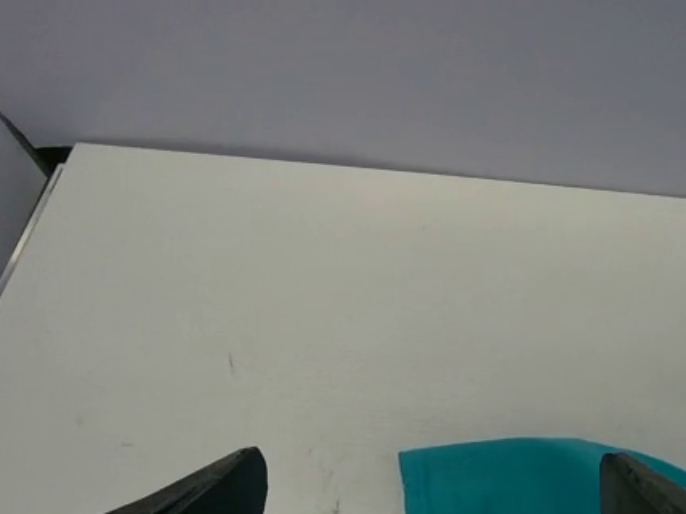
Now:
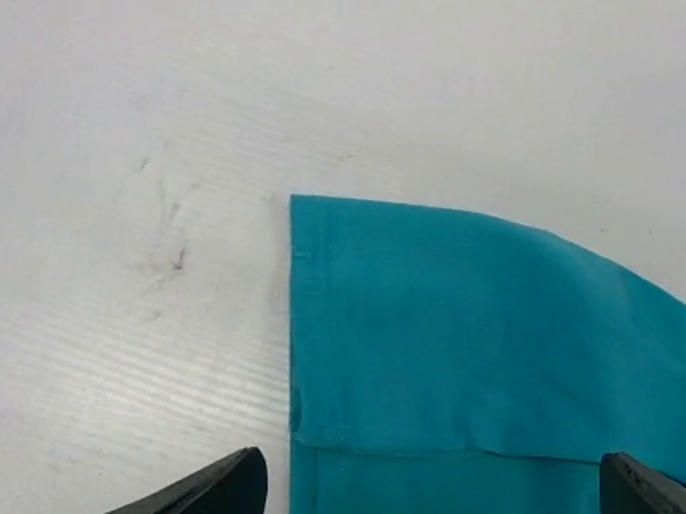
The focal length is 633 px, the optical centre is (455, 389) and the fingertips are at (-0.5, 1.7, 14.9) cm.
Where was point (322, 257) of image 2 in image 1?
[423, 488]
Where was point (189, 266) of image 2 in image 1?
[343, 510]
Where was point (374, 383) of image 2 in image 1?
out of view
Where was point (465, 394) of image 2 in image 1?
out of view
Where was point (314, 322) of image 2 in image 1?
out of view
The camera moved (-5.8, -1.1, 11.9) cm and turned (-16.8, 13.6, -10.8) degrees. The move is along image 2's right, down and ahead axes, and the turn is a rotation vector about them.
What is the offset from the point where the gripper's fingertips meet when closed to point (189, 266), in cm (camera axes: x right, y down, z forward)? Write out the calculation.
Same point in image 1: (343, 510)
Lens distortion: small, but the parallax is too slight for a reliable depth
Depth by eye: about 25.7 cm
Right of the camera = (x - centre x) * depth / focal length = (189 - 455) * 25.7 / 633 = -10.8 cm
Down from the camera = (y - centre y) * depth / focal length = (266 - 389) * 25.7 / 633 = -5.0 cm
Offset = (right, down, depth) - fingertips = (-10.8, -5.0, 25.7) - (-0.5, 1.7, 14.9) = (-10.3, -6.7, 10.8) cm
Between the fingers? no
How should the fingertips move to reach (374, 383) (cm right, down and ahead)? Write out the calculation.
Same point in image 1: out of view, so can't triangulate
Depth by eye: about 26.6 cm
Right of the camera = (x - centre x) * depth / focal length = (374 - 455) * 26.6 / 633 = -3.4 cm
Down from the camera = (y - centre y) * depth / focal length = (383 - 389) * 26.6 / 633 = -0.3 cm
Offset = (right, down, depth) - fingertips = (-3.4, -0.3, 26.6) - (-0.5, 1.7, 14.9) = (-2.9, -2.0, 11.7) cm
Between the fingers? no
